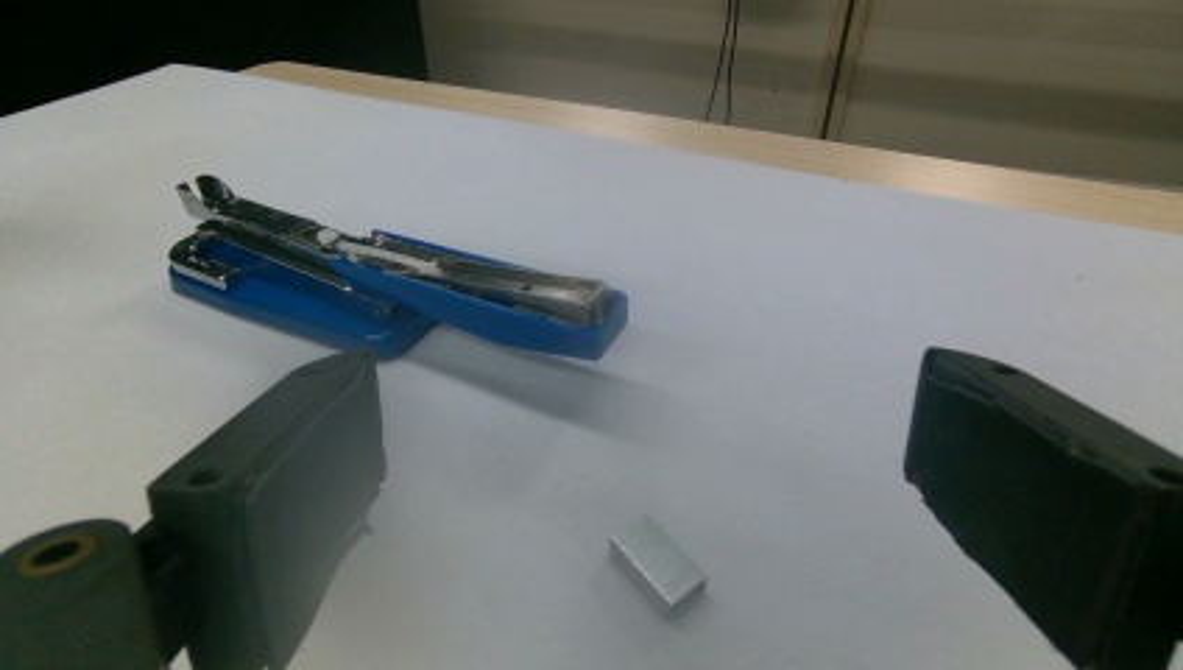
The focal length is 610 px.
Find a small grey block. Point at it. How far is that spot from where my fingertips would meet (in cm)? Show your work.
Where the fingertips would meet: at (638, 369), depth ≈ 11.2 cm
Small grey block: at (659, 565), depth ≈ 15.4 cm
Forward = object depth - fingertip depth = 15.4 - 11.2 = 4.2 cm
Right of the fingertips ≈ 0.9 cm
Down from the fingertips ≈ 5.2 cm
Distance = √(forward² + right² + down²) = √(4.2² + 0.9² + 5.2²) = 6.7 cm
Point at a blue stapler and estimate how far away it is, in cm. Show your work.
Location: (355, 291)
Edge pixels: (376, 351), (406, 238)
Size in the image = √((406 - 376)² + (351 - 238)²) = 117 px
Actual size ≈ 4.4 cm
Distance from the camera = focal length · actual size / size in the image = 610 · 4.4 / 117 = 22.9 cm
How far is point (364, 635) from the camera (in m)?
0.150
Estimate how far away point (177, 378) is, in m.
0.226
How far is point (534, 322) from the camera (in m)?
0.192
